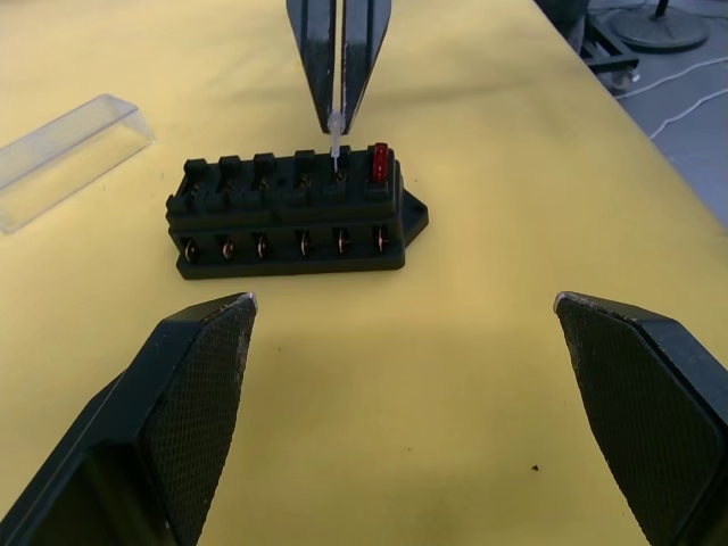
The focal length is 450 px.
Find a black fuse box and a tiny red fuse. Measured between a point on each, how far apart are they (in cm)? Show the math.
Black fuse box: at (269, 215), depth: about 16.1 cm
Tiny red fuse: at (380, 167), depth: about 16.0 cm
Difference in the image plane: about 4.3 cm
Depth difference = 16.1 - 16.0 = 0.1 cm
Straight-line distance = sqrt(difference in the image plane^2 + depth difference^2) = sqrt(4.3^2 + 0.1^2) = 4.3 cm
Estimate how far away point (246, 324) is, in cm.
9.8
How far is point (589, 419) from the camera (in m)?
0.089
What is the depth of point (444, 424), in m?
0.125
